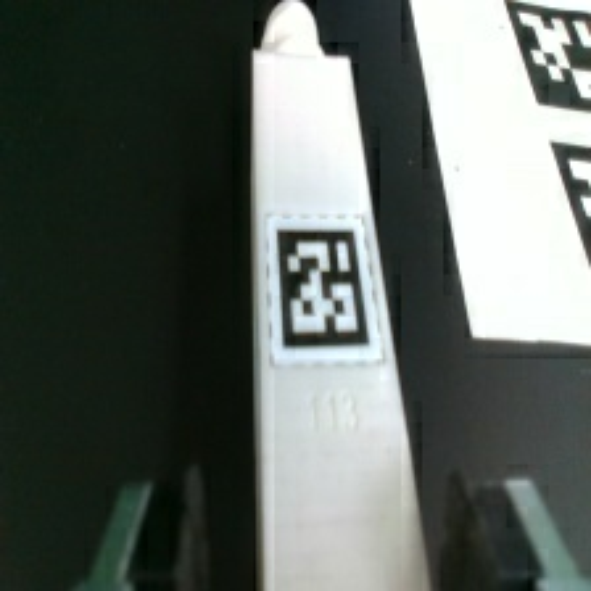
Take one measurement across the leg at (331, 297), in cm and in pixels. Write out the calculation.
Physical size ≈ 3.0 cm
Endpoints: (253, 305), (384, 292)
Size in the image = √((384 − 253)² + (305 − 292)²) = 132 px
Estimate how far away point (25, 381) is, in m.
0.113
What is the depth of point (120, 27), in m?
0.173
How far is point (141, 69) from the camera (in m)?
0.164
